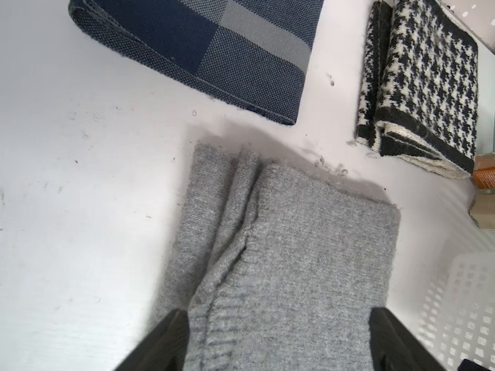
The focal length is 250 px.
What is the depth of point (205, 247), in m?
0.21
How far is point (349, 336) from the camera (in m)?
0.24
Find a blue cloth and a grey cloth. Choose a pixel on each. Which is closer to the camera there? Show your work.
Blue cloth: at (215, 20), depth ≈ 24.5 cm
Grey cloth: at (280, 266), depth ≈ 21.7 cm
Compare the depths: 21.7 < 24.5
Closer to the camera: grey cloth
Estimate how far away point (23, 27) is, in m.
0.20
